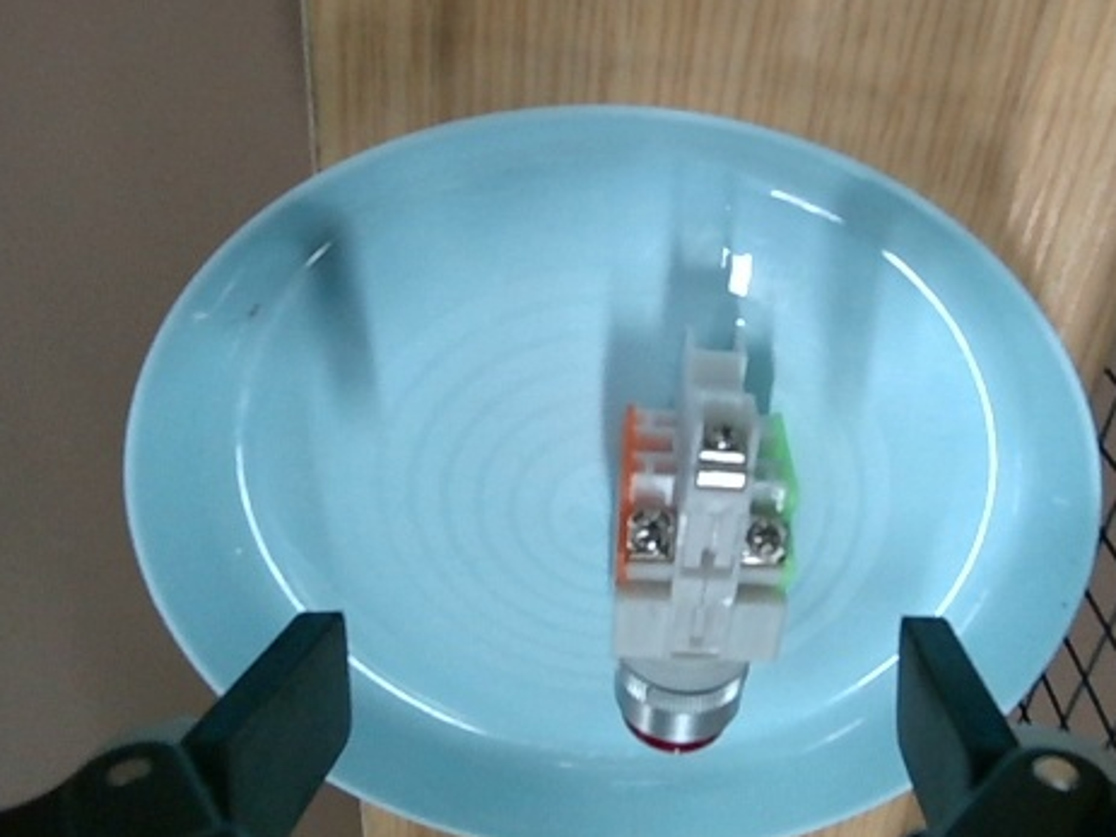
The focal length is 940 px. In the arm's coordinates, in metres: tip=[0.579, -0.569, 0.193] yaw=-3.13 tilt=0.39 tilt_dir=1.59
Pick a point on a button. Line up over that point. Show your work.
Button: pixel (692, 558)
Where the gripper would land: (624, 658)
Offset right in the image ≈ 0.012 m
Offset up in the image ≈ 0.024 m
Image right, in the arm's axes = (cos(yaw), sin(yaw)) = (cos(-3.13), sin(-3.13)) = (-1.000, -0.012)
Image up, in the arm's axes = (-sin(yaw), cos(yaw)) = (0.012, -1.000)
Move = offset right × image right + offset up × image up = 0.012 × (-1.000, -0.012) + 0.024 × (0.012, -1.000) = (-0.012, -0.024) m
New position = tip + move = (0.579, -0.569) + (-0.012, -0.024) = (0.567, -0.593) m
Length of the move = √((-0.012)² + (-0.024)²) = 0.027 m
Lined up already (within 0.02 m)? 0.027 ≥ 0.02, so no
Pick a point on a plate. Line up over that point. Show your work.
Plate: pixel (386, 449)
Where the gripper would land: (624, 658)
Offset right in the image ≈ -0.050 m
Offset up in the image ≈ 0.020 m
Image right, in the arm's axes = (cos(yaw), sin(yaw)) = (cos(-3.13), sin(-3.13)) = (-1.000, -0.012)
Image up, in the arm's axes = (-sin(yaw), cos(yaw)) = (0.012, -1.000)
Move = offset right × image right + offset up × image up = -0.050 × (-1.000, -0.012) + 0.020 × (0.012, -1.000) = (0.050, -0.019) m
New position = tip + move = (0.579, -0.569) + (0.050, -0.019) = (0.629, -0.588) m
Length of the move = √(0.050² + (-0.019)²) = 0.053 m
Lined up already (within 0.02 m)? 0.053 ≥ 0.02, so no
